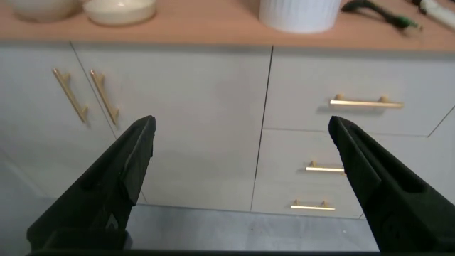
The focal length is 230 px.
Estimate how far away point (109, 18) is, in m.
0.383
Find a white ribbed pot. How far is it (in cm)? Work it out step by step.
Location: (298, 14)
Opposite edges: (259, 17), (336, 17)
Size in pixels = 336 − 259 = 77 px
Real size ≈ 12.7 cm
Depth = focal length × real size / size in pixels = 230 × 12.7 / 77 = 37.9 cm
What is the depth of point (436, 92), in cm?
43.6
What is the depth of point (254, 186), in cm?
68.8
